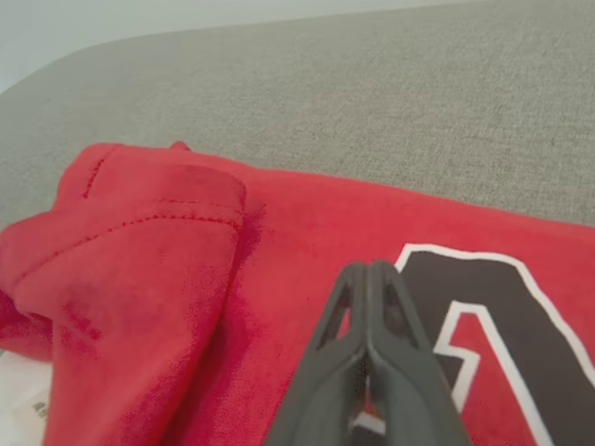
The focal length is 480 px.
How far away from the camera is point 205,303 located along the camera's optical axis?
0.134 metres

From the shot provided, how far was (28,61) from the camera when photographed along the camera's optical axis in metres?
0.902

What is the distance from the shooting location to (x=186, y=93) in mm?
344

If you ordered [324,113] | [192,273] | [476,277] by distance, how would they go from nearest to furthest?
[476,277] < [192,273] < [324,113]

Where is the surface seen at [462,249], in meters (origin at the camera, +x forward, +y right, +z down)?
(0.121, 0.043, 0.007)

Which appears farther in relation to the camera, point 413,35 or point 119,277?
point 413,35

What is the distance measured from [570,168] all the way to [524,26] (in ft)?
0.472

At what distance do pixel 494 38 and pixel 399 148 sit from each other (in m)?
0.112

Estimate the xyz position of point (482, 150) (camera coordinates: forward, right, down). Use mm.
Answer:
(192, 76, -31)

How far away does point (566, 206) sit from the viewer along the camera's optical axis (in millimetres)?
154

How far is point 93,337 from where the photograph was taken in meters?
0.138

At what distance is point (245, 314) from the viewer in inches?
5.28

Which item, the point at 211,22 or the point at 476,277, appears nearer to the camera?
the point at 476,277

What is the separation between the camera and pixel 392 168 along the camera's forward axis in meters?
0.204

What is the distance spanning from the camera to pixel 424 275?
11.9 cm

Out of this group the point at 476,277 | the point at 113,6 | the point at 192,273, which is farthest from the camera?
the point at 113,6

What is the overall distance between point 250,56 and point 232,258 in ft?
0.832

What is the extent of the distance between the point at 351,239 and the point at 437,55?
179 millimetres

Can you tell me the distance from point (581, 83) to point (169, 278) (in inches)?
7.53

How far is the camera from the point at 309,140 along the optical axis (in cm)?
24.5

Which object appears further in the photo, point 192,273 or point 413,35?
point 413,35

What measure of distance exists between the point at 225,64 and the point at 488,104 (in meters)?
0.210

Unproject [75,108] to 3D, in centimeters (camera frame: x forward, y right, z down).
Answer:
(39.7, -16.1, -8.4)
